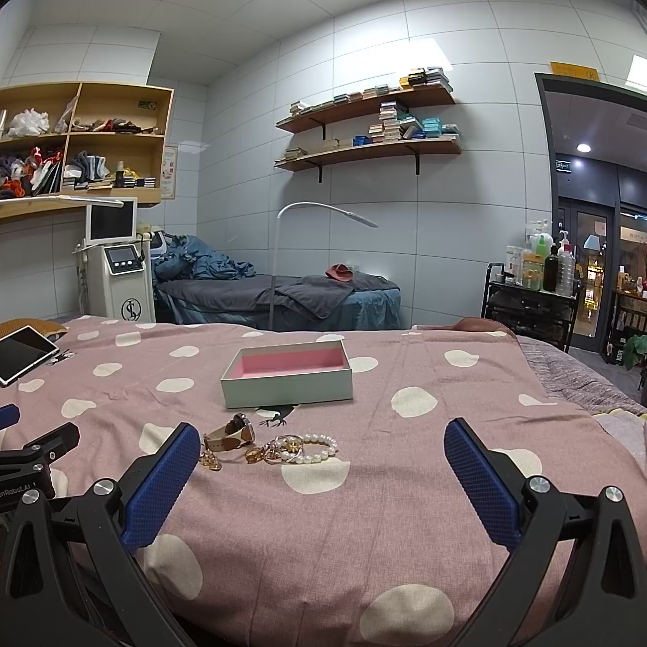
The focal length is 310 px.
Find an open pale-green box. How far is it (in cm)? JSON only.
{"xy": [287, 381], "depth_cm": 44.0}
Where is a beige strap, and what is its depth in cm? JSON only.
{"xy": [234, 434], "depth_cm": 32.2}
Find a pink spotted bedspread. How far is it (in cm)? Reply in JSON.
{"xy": [423, 498], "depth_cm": 23.5}
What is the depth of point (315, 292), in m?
1.199
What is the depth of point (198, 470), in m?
0.287
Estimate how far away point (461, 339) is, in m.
0.631
